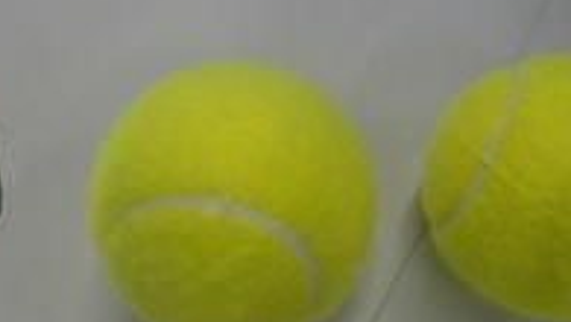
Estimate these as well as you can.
What's the range from the camera to the point at [253, 305] in centimetres? No need to be exact. Roughly 13 centimeters from the viewpoint.
Please compute the straight-line distance between the point at [101, 212] and the point at [276, 191]. Give it in centimetres. No need to be exact. They're about 4 centimeters apart.
Length of the straight line joining the point at [311, 4] and the point at [253, 305] in centimetres? No need to be exact. ~12 centimeters
Is the point at [103, 106] farther from the camera than the point at [276, 191]? Return a boolean. True
Which lies at a shorter distance from the camera: the point at [303, 291] or the point at [311, 4]? I'd say the point at [303, 291].
